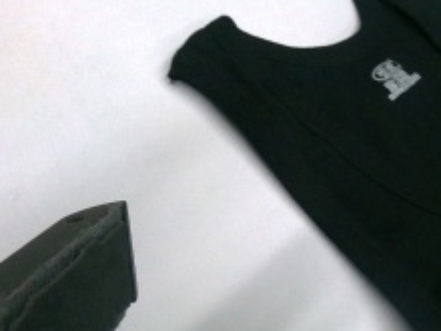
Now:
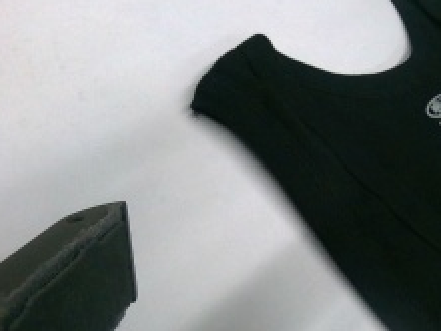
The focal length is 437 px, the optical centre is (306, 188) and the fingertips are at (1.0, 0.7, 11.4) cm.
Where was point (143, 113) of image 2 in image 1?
[128, 81]
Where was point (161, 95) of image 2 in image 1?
[143, 67]
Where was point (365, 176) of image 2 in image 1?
[317, 128]
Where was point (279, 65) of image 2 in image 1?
[242, 40]
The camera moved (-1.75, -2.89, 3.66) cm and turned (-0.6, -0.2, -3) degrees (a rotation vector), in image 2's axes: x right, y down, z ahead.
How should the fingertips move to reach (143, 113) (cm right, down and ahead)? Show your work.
Same point in image 1: (128, 81)
Lens distortion: small
With the camera's turn undone = (128, 81) rotated by (0.6, 0.2, 3) degrees = (135, 67)
Disparity in y = 67 − 113 = -46 px
Pixels from centre = 67 − 188 = -121 px
Depth = (focal length × move down − pixels from centre × move ahead) ÷ disparity = (437 × (-2.89) − (-121) × 3.66) ÷ (-46) = (-1262.93 − (-442.86)) ÷ (-46) = -820.07 ÷ (-46) = 17.8 cm
Right of the camera = (x − centre x) × depth ÷ focal length = (143 − 306) × 17.8 ÷ 437 = -6.6 cm
Down from the camera = (y − centre y) × depth ÷ focal length = (113 − 188) × 17.8 ÷ 437 = -3.1 cm
Offset = (right, down, depth) − fingertips = (-6.6, -3.1, 17.8) − (1.0, 0.7, 11.4) = (-7.6, -3.8, 6.4) cm
Between the fingers? no
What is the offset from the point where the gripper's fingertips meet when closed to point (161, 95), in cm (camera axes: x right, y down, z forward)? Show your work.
Same point in image 1: (143, 67)
Lens distortion: small
With the camera's turn undone = (143, 67) rotated by (0.6, 0.2, 3) degrees = (151, 54)
Disparity in y = 54 − 95 = -41 px
Pixels from centre = 54 − 188 = -134 px
Depth = (focal length × move down − pixels from centre × move ahead) ÷ disparity = (437 × (-2.89) − (-134) × 3.66) ÷ (-41) = (-1262.93 − (-490.44)) ÷ (-41) = -772.49 ÷ (-41) = 18.8 cm
Right of the camera = (x − centre x) × depth ÷ focal length = (161 − 306) × 18.8 ÷ 437 = -6.2 cm
Down from the camera = (y − centre y) × depth ÷ focal length = (95 − 188) × 18.8 ÷ 437 = -4.0 cm
Offset = (right, down, depth) − fingertips = (-6.2, -4.0, 18.8) − (1.0, 0.7, 11.4) = (-7.2, -4.7, 7.4) cm
Between the fingers? no
